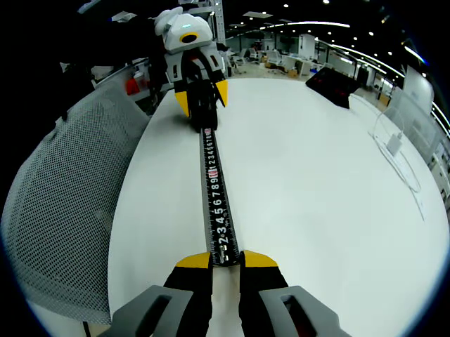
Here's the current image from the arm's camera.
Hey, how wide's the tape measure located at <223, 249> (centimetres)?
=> 2.5 centimetres
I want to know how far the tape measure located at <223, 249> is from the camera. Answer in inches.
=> 4.5 inches
